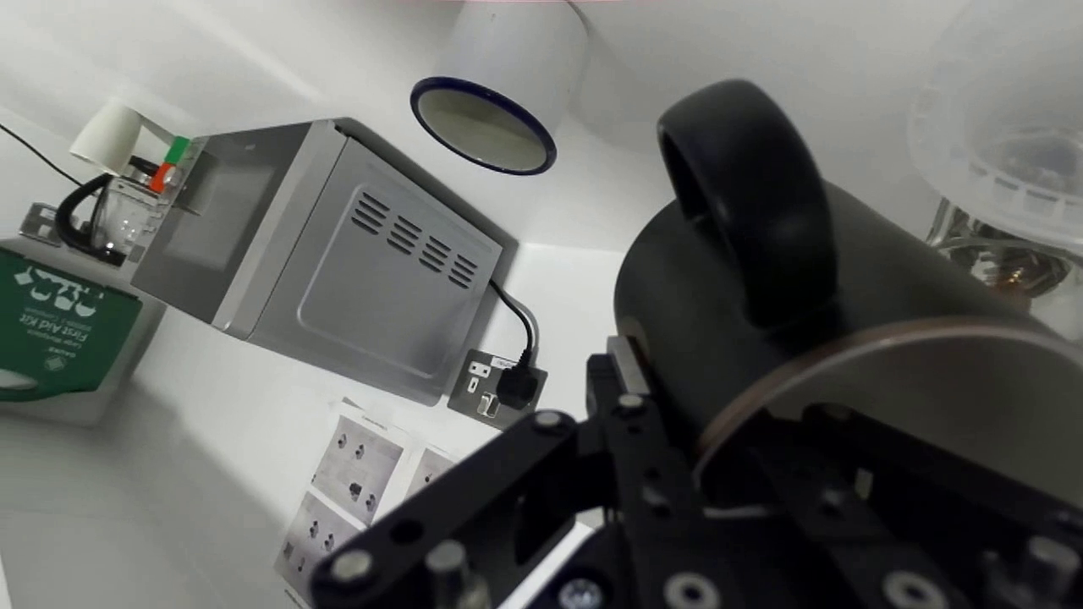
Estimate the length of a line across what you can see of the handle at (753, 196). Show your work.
True size ≈ 5.1 cm
Edges: (700, 91), (810, 310)
Size in the image = sqrt((810 - 700)^2 + (310 - 91)^2) = 245 px
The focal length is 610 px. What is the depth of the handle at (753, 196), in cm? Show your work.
Depth = focal length * true size / size in the image = 610 * 5.1 / 245 = 12.7 cm
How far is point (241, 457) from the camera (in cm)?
91.2
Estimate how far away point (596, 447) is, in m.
0.121
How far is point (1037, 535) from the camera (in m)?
0.092
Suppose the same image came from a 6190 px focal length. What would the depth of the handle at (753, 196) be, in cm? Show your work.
Depth = focal length * true size / size in the image = 6190 * 5.1 / 245 = 128.9 cm
